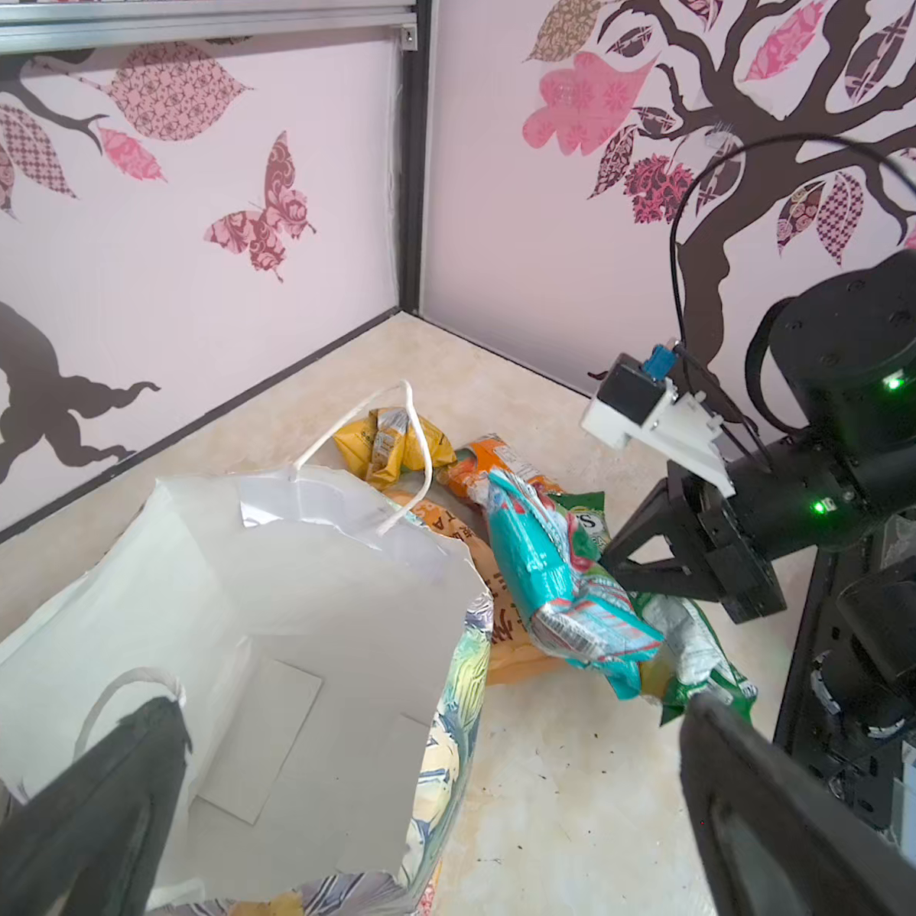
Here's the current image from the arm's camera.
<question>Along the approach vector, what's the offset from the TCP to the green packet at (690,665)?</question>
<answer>154 millimeters.</answer>
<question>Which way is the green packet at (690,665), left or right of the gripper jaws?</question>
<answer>Right.</answer>
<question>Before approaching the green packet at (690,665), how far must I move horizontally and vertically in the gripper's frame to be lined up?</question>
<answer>162 millimeters to the right and 167 millimeters down.</answer>
